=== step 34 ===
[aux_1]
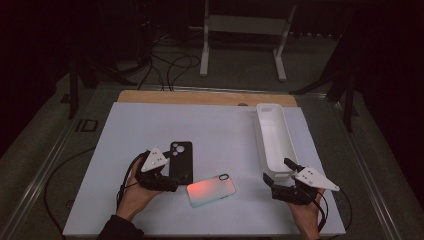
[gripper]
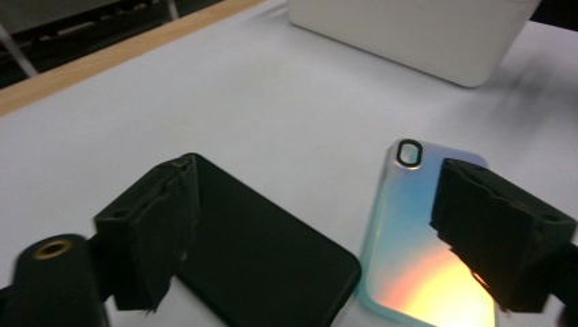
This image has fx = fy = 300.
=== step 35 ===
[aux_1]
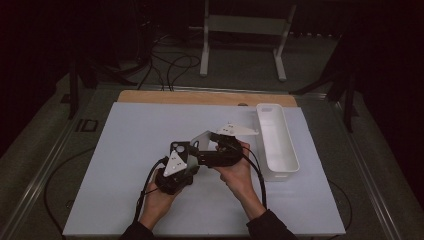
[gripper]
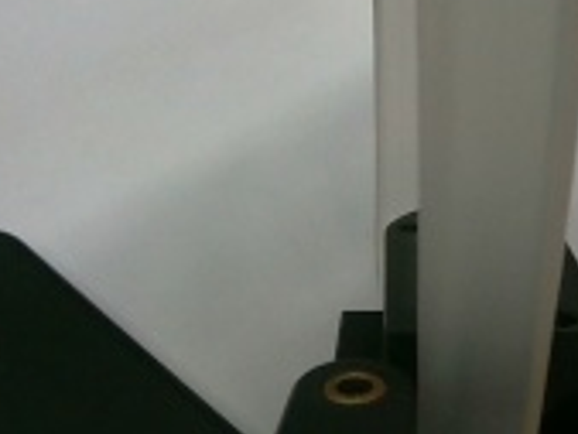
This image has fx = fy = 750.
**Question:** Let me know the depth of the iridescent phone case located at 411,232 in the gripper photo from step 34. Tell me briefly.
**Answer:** About 202 mm from the camera.

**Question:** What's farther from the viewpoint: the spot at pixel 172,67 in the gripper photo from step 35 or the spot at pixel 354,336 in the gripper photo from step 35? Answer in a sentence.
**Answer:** I'd go with the spot at pixel 172,67 in the gripper photo from step 35.

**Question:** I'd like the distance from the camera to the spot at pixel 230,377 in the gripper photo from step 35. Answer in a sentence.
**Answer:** I'd estimate 192 mm.

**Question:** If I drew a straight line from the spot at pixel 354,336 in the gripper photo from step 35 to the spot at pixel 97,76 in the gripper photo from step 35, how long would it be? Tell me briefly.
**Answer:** Straight line: 213 mm.

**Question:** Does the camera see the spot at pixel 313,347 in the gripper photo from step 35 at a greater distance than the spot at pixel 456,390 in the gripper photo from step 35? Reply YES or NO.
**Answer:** YES

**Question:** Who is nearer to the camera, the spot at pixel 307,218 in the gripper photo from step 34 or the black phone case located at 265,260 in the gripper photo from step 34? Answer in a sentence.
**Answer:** The black phone case located at 265,260 in the gripper photo from step 34 is in front.

